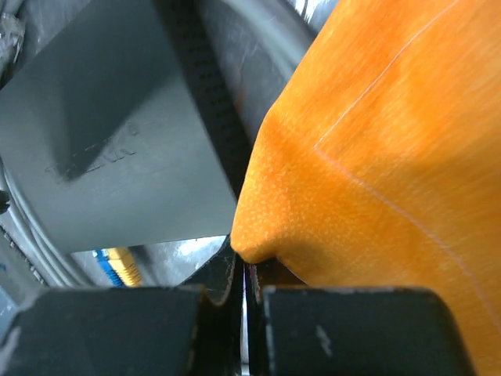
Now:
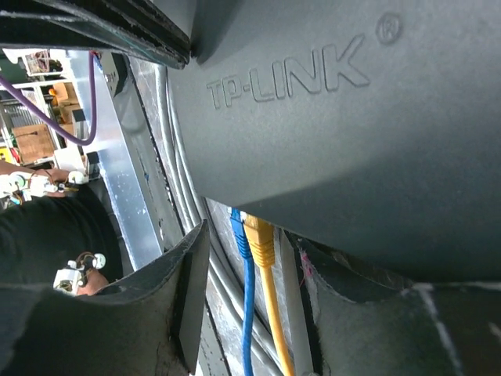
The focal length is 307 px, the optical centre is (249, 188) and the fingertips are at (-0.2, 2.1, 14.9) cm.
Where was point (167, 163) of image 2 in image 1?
[24, 244]
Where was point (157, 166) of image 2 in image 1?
[14, 252]
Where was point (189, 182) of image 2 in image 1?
[53, 250]
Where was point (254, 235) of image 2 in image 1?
[119, 264]
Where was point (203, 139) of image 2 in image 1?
[54, 209]
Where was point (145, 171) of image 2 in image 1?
[1, 263]
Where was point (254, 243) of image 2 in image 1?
[121, 270]
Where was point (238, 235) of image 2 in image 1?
[108, 271]
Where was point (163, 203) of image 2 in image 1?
[31, 284]
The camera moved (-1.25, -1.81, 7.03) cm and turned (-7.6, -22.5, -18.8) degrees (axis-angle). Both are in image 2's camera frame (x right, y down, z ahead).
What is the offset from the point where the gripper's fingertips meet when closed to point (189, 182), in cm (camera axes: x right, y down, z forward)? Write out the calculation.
Same point in image 1: (53, 250)
Lens distortion: small
With the camera's turn undone = (53, 250) rotated by (7.6, 22.5, 18.8) degrees = (192, 165)
Shift in y = 165 - 182 = -17 px
Pixels from centre = 165 - 188 = -23 px
Depth = (focal length · move down - pixels from centre · move ahead) / shift = (307 · (-1.81) - (-23) · 7.03) / (-17) = (-555.67 - (-161.69)) / (-17) = -393.98 / (-17) = 23.2 cm
Right of the camera = (x - centre x) · depth / focal length = (189 - 249) · 23.2 / 307 = -4.5 cm
Down from the camera = (y - centre y) · depth / focal length = (182 - 188) · 23.2 / 307 = -0.5 cm
From the fingertips = (right, down, depth) - fingertips = (-4.5, -0.5, 23.2) - (-0.2, 2.1, 14.9) = (-4.3, -2.6, 8.3) cm
Between the fingers? no
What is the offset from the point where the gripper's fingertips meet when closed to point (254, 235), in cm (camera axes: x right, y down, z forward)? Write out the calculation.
Same point in image 1: (119, 264)
Lens distortion: small
With the camera's turn undone = (119, 264) rotated by (7.6, 22.5, 18.8) degrees = (237, 195)
Shift in y = 195 - 235 = -40 px
Pixels from centre = 195 - 188 = 7 px
Depth = (focal length · move down - pixels from centre · move ahead) / shift = (307 · (-1.81) - 7 · 7.03) / (-40) = (-555.67 - 49.21) / (-40) = -604.88 / (-40) = 15.1 cm
Right of the camera = (x - centre x) · depth / focal length = (254 - 249) · 15.1 / 307 = 0.2 cm
Down from the camera = (y - centre y) · depth / focal length = (235 - 188) · 15.1 / 307 = 2.3 cm
From the fingertips = (right, down, depth) - fingertips = (0.2, 2.3, 15.1) - (-0.2, 2.1, 14.9) = (0.4, 0.2, 0.2) cm
Between the fingers? yes
